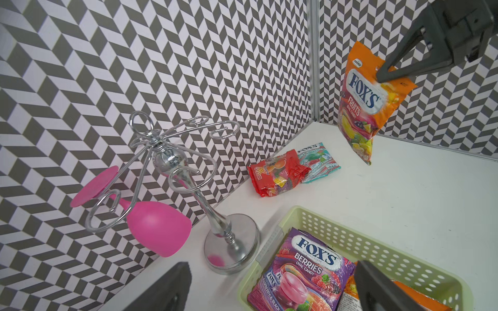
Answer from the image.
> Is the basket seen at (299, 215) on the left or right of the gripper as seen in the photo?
right
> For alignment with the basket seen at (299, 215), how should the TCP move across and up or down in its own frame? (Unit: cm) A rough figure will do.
right by 8; down by 19
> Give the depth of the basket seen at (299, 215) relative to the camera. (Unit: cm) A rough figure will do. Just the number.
40
